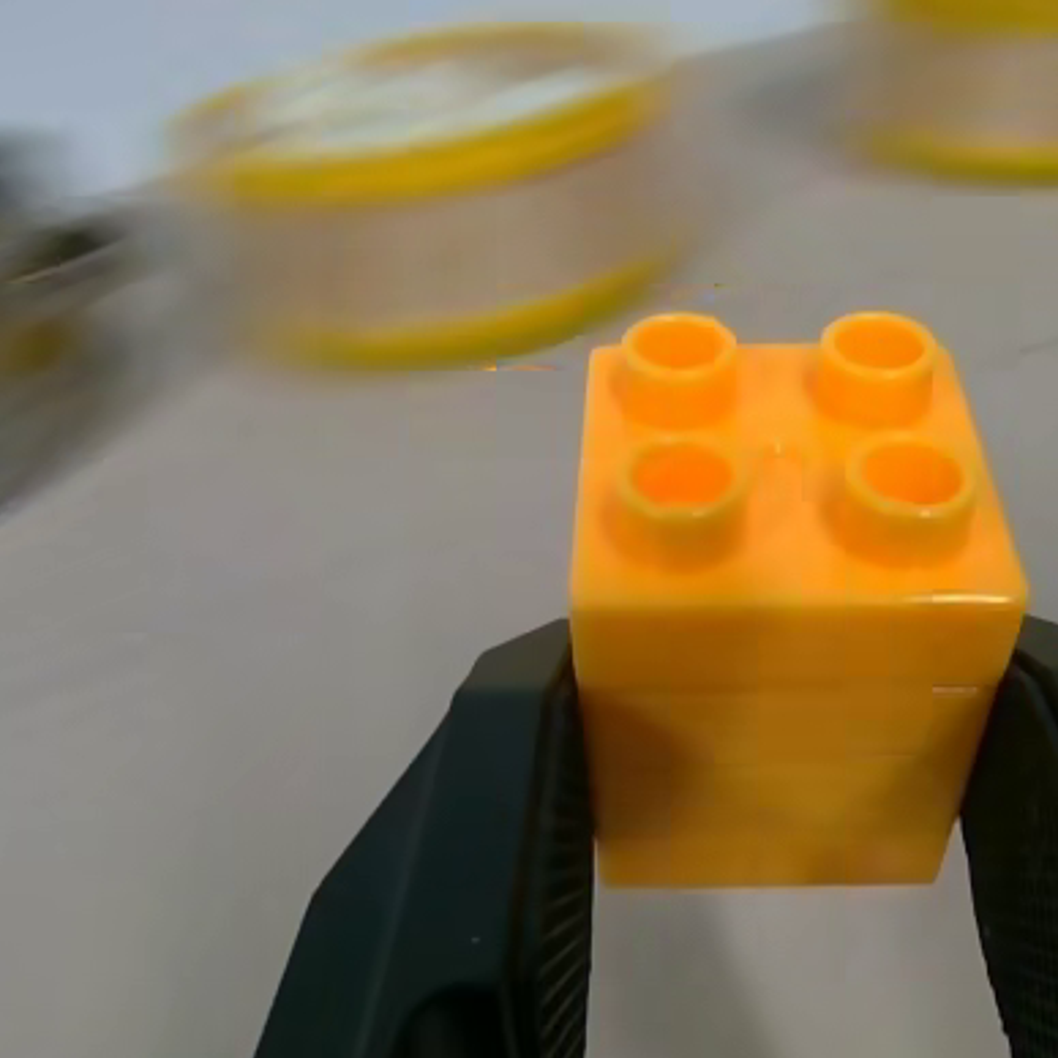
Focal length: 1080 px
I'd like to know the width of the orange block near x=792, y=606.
Looks like 3.1 cm.

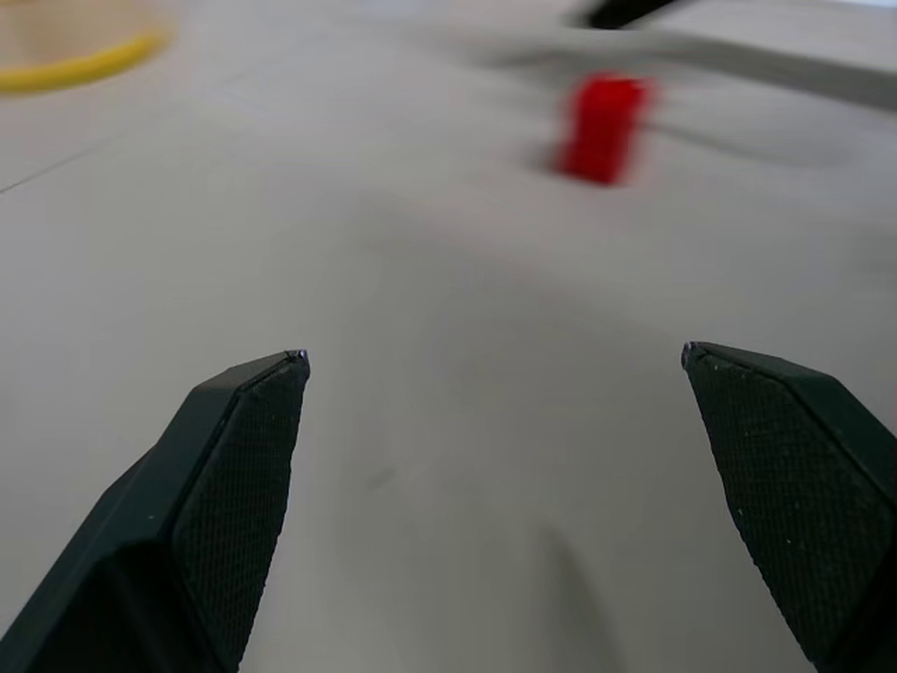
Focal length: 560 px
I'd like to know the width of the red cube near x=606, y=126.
Looks like 3.0 cm.

